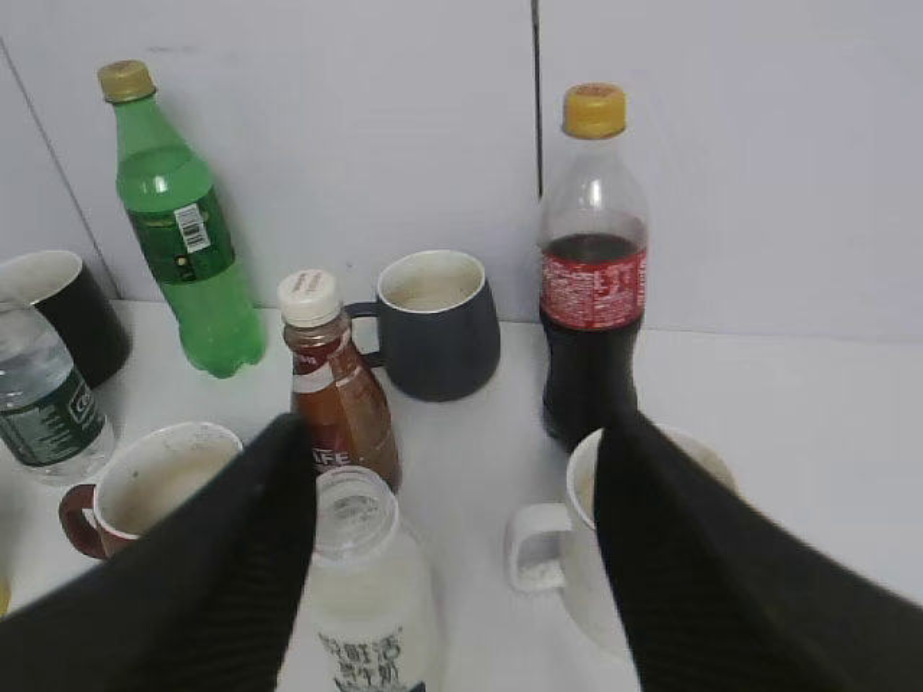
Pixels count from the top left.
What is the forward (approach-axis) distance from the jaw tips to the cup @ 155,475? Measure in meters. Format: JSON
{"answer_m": 0.23}
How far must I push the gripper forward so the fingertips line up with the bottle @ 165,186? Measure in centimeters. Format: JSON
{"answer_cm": 36}
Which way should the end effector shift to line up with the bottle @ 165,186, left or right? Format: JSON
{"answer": "left"}
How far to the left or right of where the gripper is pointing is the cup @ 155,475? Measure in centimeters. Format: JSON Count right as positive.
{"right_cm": -17}
